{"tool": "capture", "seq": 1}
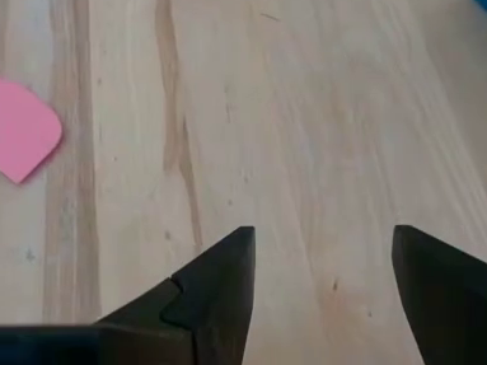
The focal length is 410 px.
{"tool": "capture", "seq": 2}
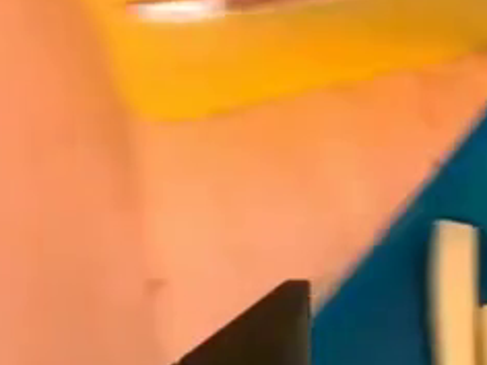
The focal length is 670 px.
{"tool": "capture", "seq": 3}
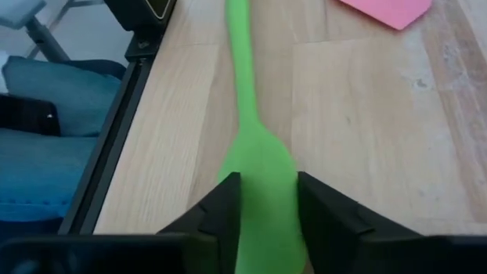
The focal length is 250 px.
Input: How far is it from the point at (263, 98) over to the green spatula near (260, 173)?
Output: ~4.7 centimeters.
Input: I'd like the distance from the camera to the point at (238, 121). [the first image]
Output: ~21.5 centimeters.
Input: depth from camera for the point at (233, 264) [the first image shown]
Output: ~8.1 centimeters.
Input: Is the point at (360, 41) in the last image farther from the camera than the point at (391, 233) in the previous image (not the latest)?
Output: Nope.
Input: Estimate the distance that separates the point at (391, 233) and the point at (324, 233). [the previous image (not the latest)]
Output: ~2.7 centimeters.
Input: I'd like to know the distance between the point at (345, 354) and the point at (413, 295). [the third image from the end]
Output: ~9.6 centimeters.
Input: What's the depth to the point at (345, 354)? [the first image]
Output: ~17.3 centimeters.
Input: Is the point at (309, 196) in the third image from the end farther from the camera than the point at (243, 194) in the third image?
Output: Yep.
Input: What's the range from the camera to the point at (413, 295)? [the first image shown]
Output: ~9.0 centimeters.
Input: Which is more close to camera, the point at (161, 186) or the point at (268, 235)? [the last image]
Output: The point at (268, 235).
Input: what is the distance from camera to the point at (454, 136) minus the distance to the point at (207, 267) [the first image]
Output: ~12.4 centimeters.
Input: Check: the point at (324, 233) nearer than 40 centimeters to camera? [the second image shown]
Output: Yep.
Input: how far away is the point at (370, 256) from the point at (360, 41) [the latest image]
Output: ~12.6 centimeters.
